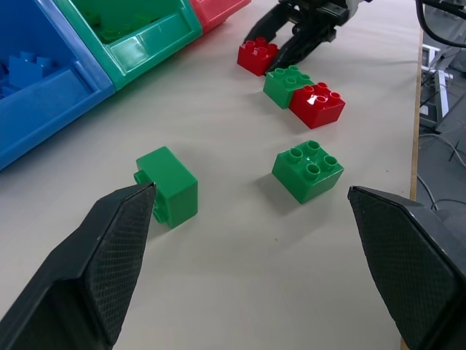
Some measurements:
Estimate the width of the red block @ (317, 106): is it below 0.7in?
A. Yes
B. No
B
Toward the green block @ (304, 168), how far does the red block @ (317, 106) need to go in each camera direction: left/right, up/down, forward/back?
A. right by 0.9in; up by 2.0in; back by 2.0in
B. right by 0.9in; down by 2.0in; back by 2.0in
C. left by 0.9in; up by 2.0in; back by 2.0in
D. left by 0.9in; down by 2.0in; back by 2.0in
D
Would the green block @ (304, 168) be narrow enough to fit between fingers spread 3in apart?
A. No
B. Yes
B
